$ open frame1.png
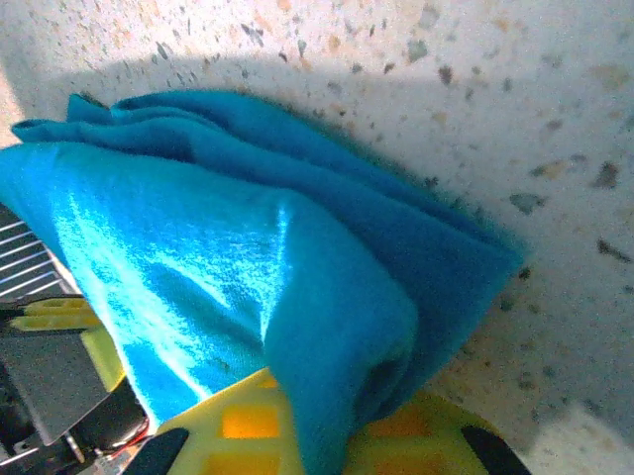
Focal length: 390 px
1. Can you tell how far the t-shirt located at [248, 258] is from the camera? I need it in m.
0.076
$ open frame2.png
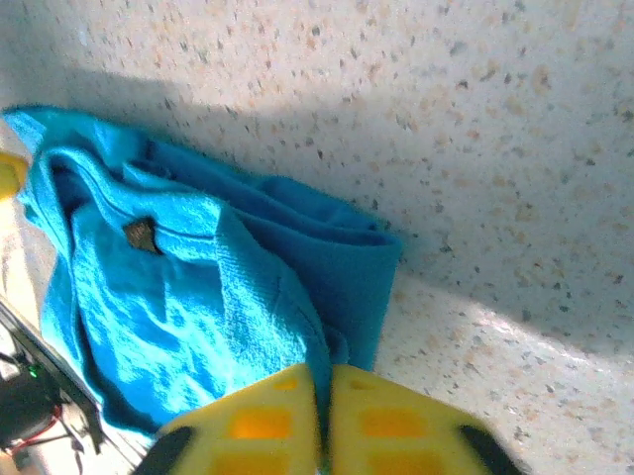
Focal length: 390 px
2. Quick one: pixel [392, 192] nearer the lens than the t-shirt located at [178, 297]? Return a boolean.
true
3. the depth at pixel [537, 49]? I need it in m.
0.081
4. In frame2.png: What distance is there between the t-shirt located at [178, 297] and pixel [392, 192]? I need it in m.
0.079
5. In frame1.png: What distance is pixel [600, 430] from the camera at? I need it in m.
0.061
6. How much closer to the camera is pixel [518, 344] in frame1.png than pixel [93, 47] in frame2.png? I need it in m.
0.121
